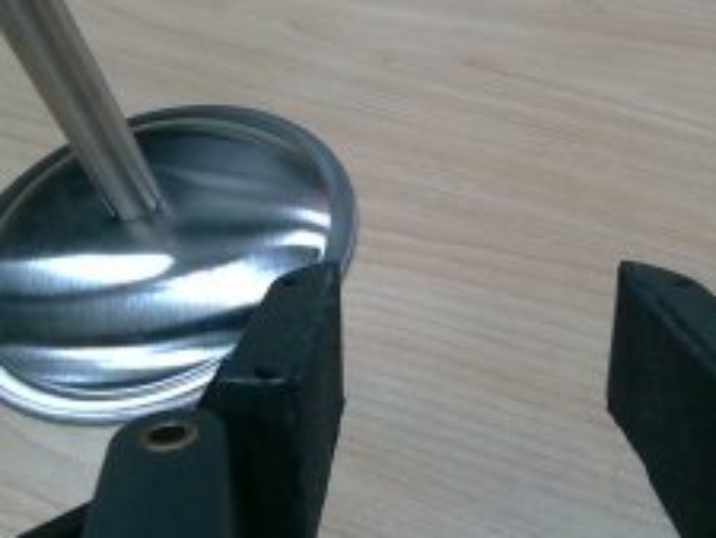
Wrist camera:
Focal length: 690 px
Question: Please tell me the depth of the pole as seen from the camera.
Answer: 198 millimeters.

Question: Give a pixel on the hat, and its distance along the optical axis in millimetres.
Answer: Hat not visible.

